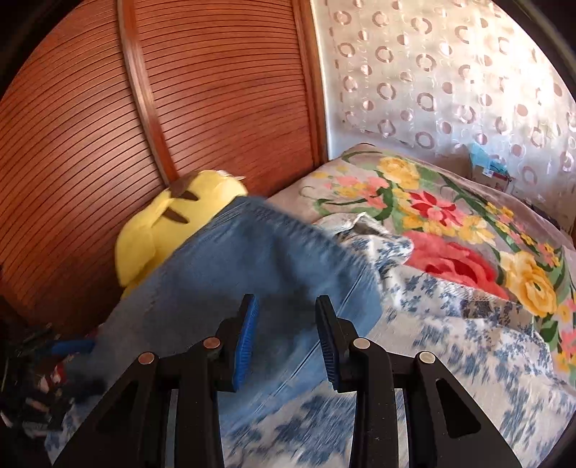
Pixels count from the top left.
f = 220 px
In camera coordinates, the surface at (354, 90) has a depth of 134.1 centimeters.
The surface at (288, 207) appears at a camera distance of 63.8 centimeters.
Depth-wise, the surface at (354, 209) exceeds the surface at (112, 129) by 28.0 centimeters.
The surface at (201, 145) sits 53.0 centimeters from the camera.
